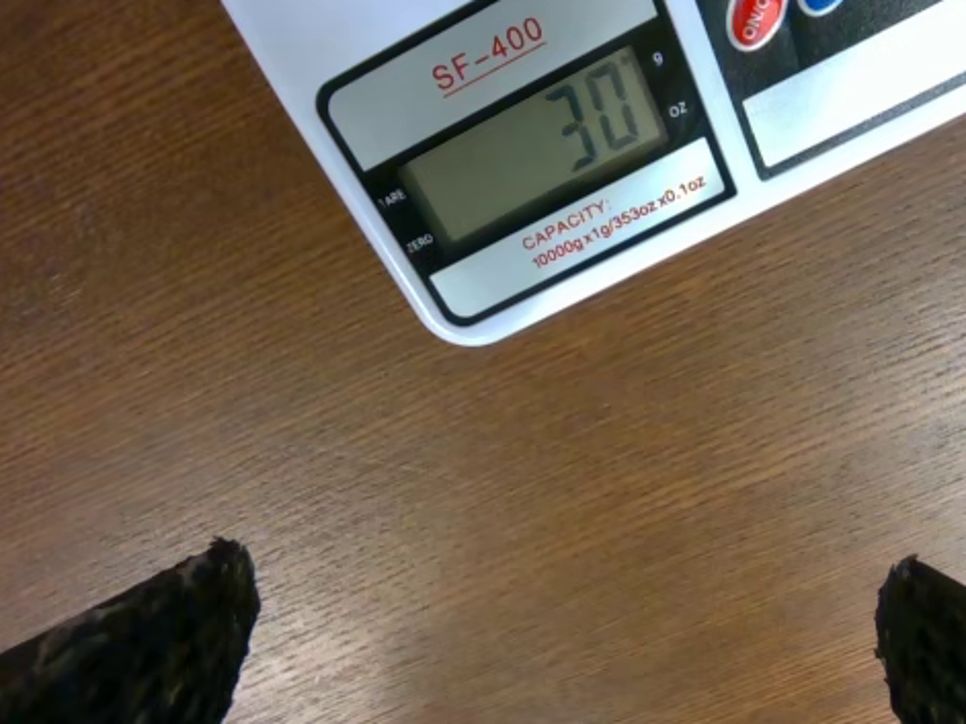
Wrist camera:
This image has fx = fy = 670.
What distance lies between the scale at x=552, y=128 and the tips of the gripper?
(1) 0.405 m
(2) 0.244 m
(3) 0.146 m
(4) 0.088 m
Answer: (4)
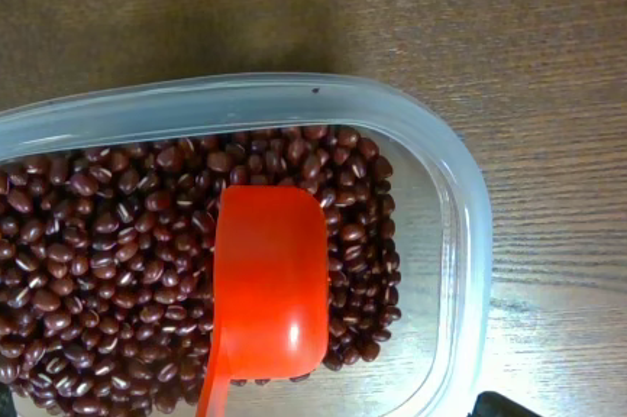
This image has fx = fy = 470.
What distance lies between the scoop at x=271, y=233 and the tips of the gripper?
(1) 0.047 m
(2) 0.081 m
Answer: (1)
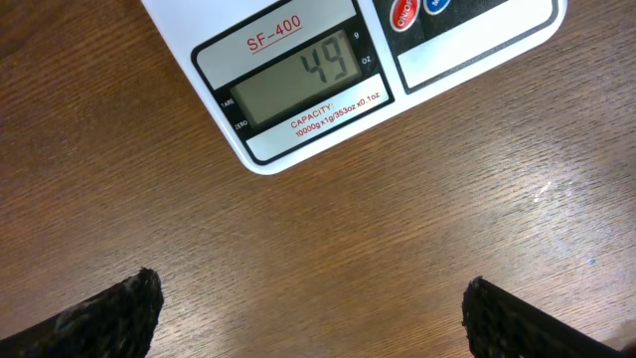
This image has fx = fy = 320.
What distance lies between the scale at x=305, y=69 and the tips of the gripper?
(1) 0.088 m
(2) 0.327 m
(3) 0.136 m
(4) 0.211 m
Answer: (1)
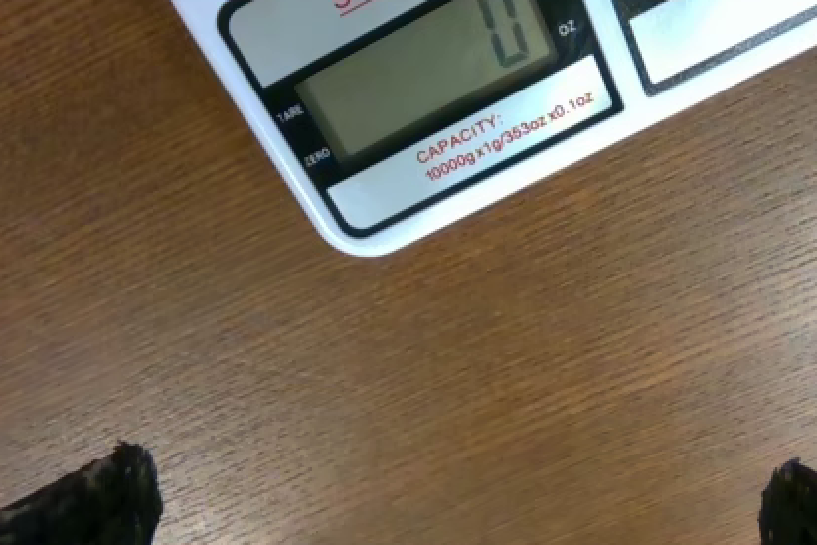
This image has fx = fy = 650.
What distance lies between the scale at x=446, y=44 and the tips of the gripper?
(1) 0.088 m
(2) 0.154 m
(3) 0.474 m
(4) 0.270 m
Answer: (1)
